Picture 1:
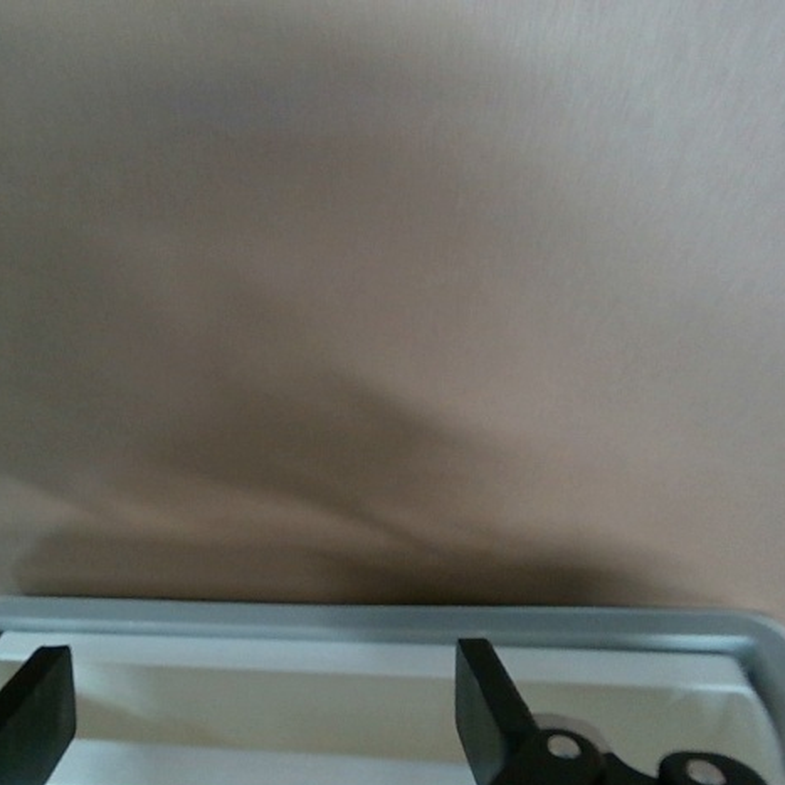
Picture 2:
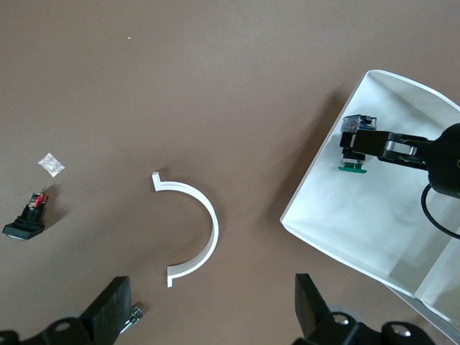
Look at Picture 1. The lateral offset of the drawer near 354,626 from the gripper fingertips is 0.024 meters right.
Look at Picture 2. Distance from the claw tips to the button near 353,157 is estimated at 0.290 meters.
